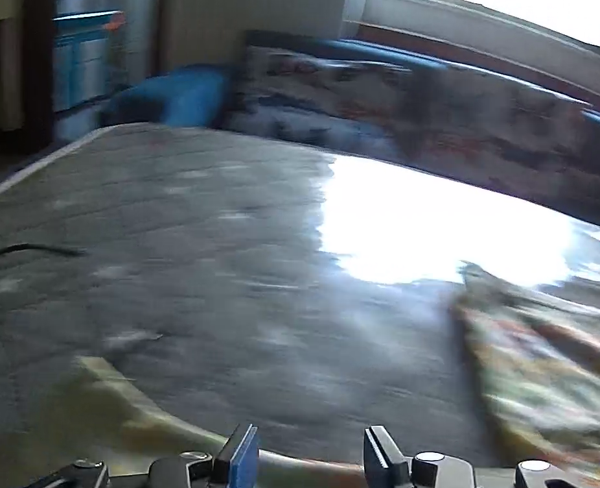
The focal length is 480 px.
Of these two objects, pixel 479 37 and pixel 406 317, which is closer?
pixel 406 317

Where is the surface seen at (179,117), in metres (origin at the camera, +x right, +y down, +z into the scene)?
(-0.347, -0.373, 1.337)

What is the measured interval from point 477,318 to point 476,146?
156.7 cm

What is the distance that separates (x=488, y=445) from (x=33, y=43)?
8.892 feet

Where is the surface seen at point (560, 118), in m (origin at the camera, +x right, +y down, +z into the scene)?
(1.004, -0.527, 1.649)

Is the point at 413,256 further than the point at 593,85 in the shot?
No

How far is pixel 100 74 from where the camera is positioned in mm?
3224

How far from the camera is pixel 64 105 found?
2.834 meters

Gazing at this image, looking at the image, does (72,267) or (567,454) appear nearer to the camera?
(567,454)

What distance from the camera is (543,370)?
10.91 inches

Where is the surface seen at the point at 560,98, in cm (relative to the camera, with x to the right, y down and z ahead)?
(100.8, -60.7, 163.9)

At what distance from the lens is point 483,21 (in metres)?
2.257

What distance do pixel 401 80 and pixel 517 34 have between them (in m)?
1.091

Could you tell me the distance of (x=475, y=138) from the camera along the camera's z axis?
67.14 inches

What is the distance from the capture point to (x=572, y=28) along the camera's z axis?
2.288 metres

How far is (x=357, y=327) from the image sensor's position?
0.293 meters

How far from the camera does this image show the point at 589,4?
2.205m

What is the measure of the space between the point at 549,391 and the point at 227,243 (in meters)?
0.249

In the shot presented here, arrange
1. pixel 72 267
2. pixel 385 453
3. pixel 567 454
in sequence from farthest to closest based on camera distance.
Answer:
1. pixel 72 267
2. pixel 567 454
3. pixel 385 453

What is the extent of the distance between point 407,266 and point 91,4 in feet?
13.583

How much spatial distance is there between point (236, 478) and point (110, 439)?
11.7cm

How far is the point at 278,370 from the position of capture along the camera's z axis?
0.820 feet

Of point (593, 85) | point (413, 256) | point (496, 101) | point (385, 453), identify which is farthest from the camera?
point (593, 85)
